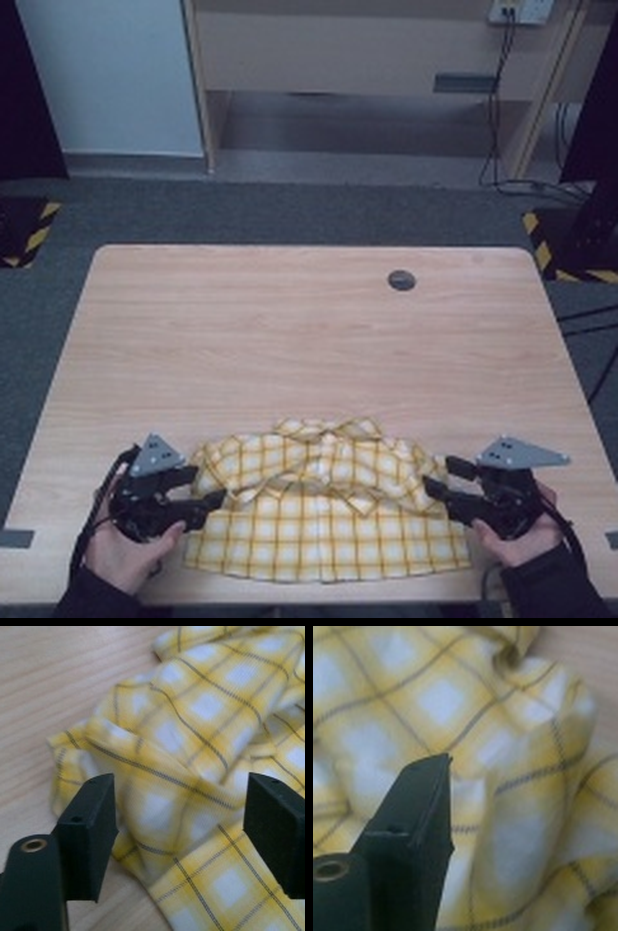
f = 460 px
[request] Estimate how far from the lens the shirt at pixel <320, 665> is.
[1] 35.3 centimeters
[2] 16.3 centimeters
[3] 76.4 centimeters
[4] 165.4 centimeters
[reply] [2] 16.3 centimeters
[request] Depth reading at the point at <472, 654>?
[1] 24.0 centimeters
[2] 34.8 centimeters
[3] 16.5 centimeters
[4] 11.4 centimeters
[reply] [3] 16.5 centimeters
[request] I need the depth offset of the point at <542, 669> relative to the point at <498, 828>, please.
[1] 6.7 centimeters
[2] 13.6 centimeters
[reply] [1] 6.7 centimeters
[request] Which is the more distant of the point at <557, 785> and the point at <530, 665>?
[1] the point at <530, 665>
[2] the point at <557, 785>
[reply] [1] the point at <530, 665>
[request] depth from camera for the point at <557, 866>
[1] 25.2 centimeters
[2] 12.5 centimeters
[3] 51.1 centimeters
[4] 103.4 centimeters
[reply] [2] 12.5 centimeters
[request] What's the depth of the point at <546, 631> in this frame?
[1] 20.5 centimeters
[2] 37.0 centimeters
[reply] [1] 20.5 centimeters
